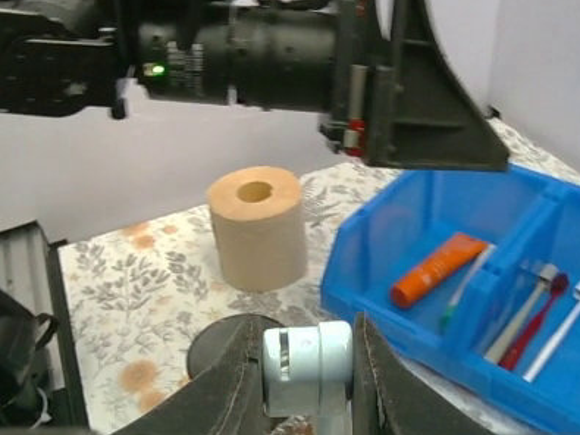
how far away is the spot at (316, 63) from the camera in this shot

The camera is 0.315 m from the spot at (316, 63).

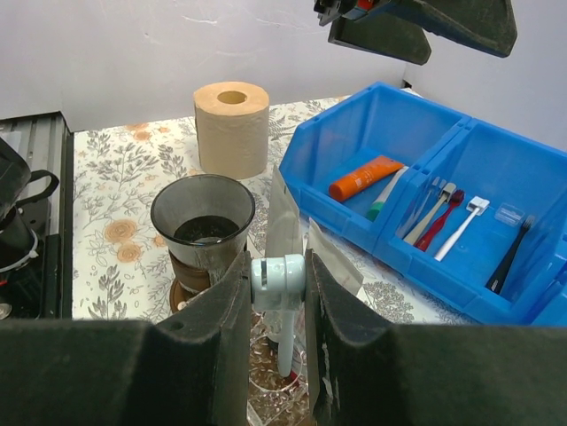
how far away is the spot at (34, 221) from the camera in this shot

The camera is 0.434 m from the spot at (34, 221).

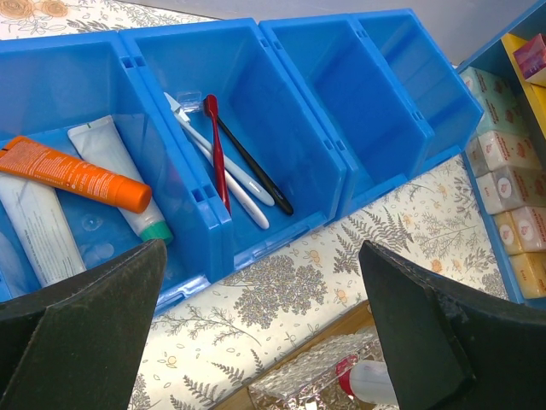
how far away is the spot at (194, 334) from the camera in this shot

The camera is 0.334 m from the spot at (194, 334).

